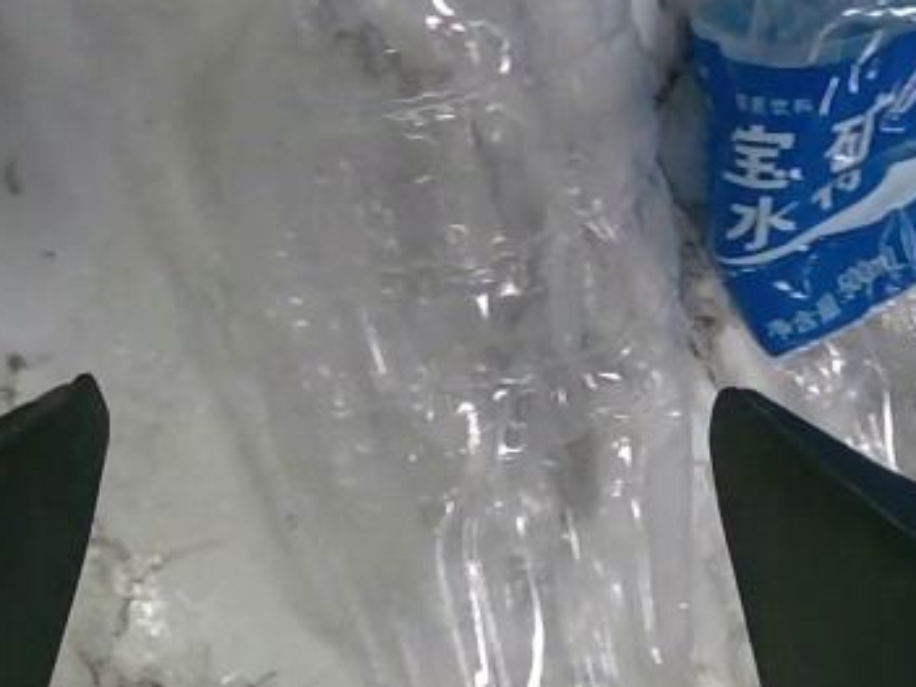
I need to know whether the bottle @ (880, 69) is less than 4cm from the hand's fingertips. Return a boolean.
False
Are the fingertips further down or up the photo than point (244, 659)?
Up
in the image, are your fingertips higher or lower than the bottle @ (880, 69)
Lower
